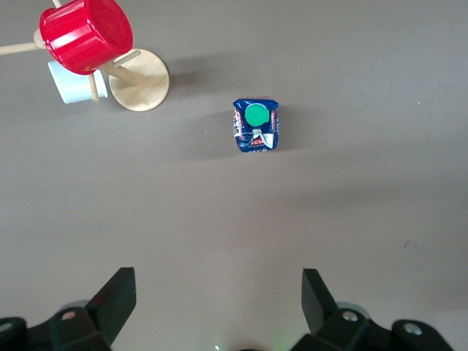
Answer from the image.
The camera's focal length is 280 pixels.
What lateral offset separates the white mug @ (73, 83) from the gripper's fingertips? left: 232 millimetres
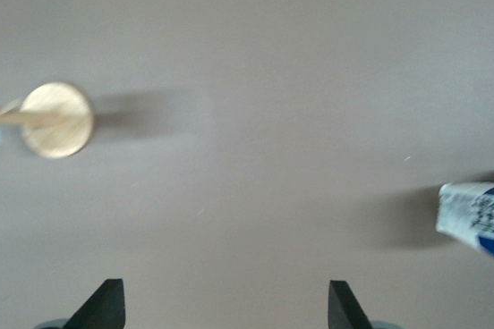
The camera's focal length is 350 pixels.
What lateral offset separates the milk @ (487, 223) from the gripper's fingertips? right: 305 millimetres
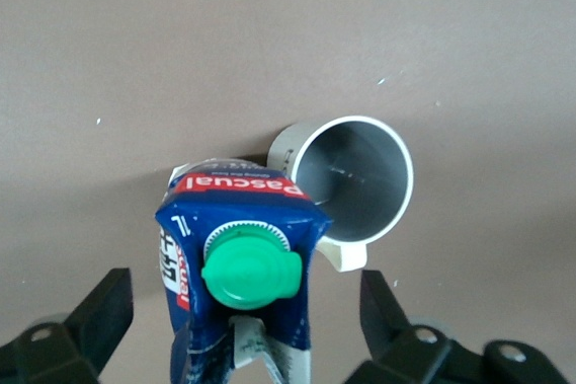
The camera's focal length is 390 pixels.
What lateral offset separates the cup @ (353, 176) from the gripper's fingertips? right: 79 millimetres
